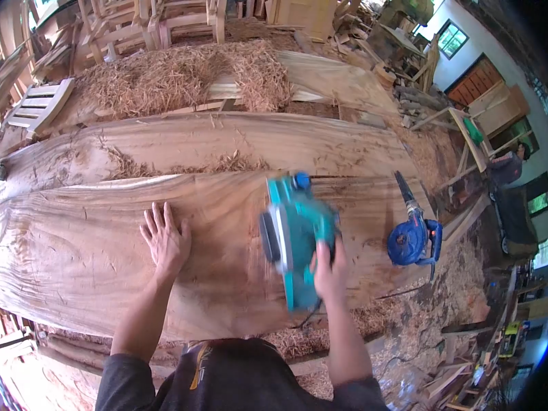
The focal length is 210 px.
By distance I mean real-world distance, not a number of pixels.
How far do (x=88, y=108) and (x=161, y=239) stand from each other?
68.9 centimetres

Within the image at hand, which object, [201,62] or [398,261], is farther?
[201,62]

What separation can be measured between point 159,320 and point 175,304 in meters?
0.088

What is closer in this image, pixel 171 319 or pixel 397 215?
pixel 171 319

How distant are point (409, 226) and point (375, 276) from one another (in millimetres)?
200

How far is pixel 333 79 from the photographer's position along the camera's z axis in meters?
0.897

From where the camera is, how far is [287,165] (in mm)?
654

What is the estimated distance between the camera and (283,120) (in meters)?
0.711

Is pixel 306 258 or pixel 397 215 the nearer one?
pixel 306 258

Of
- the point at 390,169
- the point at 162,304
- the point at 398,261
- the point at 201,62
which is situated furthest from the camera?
the point at 390,169

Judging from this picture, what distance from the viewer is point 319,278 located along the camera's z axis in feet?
1.186

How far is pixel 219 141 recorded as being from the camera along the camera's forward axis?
61.6 cm

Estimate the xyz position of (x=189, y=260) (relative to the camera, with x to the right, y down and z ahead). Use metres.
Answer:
(-0.198, 0.131, 0.456)

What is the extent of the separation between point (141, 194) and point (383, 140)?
97.3 cm

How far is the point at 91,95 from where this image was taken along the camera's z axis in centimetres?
54.5

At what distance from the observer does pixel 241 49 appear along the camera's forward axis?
0.811 metres

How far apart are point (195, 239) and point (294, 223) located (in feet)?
0.778

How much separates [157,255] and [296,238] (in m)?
0.313

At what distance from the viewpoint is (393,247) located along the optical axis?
614 millimetres

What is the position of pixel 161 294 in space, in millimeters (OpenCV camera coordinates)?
(-223, 181, 353)

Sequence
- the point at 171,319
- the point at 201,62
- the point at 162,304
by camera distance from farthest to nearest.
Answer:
the point at 201,62 → the point at 171,319 → the point at 162,304

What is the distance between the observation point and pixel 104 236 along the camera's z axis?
1.352ft

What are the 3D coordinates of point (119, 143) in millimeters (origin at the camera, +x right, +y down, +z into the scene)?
(-495, -206, 528)
